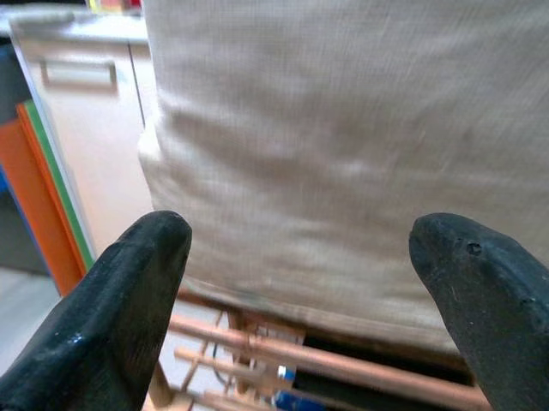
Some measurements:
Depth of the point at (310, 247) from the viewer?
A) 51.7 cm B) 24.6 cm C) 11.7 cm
B) 24.6 cm
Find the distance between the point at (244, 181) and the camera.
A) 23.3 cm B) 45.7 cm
A) 23.3 cm
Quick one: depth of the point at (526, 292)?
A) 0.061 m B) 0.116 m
A) 0.061 m
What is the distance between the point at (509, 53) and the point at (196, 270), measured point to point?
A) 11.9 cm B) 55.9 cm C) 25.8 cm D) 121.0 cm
C) 25.8 cm
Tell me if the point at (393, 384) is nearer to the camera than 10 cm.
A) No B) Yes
A) No
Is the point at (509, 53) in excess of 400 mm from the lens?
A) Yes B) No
B) No
